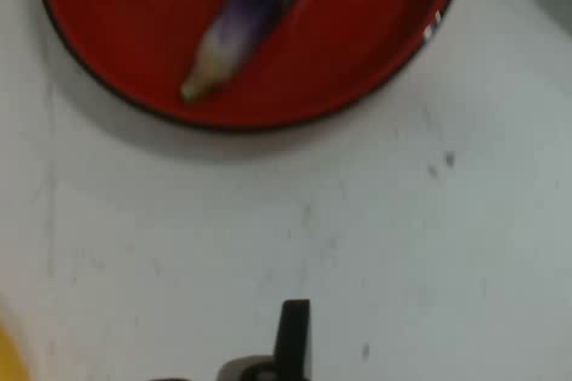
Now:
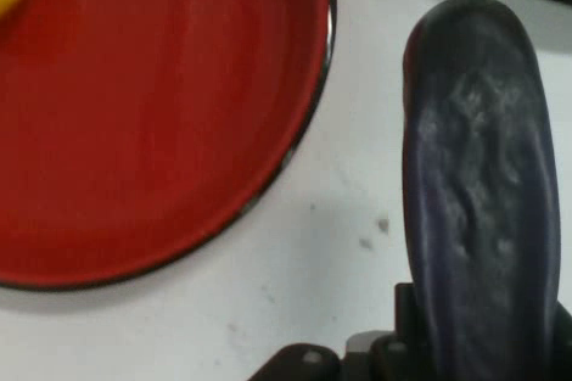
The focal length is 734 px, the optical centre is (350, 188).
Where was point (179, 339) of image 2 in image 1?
[262, 204]
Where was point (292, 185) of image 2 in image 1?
[386, 109]
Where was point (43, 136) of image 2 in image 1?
[198, 20]
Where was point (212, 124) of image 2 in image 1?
[336, 45]
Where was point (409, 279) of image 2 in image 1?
[462, 206]
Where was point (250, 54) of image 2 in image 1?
[380, 0]
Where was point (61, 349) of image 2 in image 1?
[163, 188]
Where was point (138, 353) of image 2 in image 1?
[225, 207]
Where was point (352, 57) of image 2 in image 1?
[460, 25]
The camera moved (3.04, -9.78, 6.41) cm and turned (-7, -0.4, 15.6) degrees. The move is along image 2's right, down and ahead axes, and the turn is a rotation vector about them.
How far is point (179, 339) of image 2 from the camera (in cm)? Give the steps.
In image 1: (262, 204)
Lens distortion: small
With the camera's turn undone = (262, 204) rotated by (7, 0.4, -15.6) degrees = (262, 138)
Disparity in y = 138 - 339 = -201 px
Pixels from centre = 138 - 188 = -50 px
Depth = (focal length * move down - pixels from centre * move ahead) / disparity = (734 * (-9.78) - (-50) * 6.41) / (-201) = (-7178.52 - (-320.5)) / (-201) = -6858.02 / (-201) = 34.1 cm
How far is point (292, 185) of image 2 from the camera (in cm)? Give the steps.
In image 1: (386, 109)
Lens distortion: small
With the camera's turn undone = (386, 109) rotated by (7, 0.4, -15.6) degrees = (357, 10)
Disparity in y = 10 - 185 = -175 px
Pixels from centre = 10 - 188 = -178 px
Depth = (focal length * move down - pixels from centre * move ahead) / disparity = (734 * (-9.78) - (-178) * 6.41) / (-175) = (-7178.52 - (-1140.98)) / (-175) = -6037.54 / (-175) = 34.5 cm
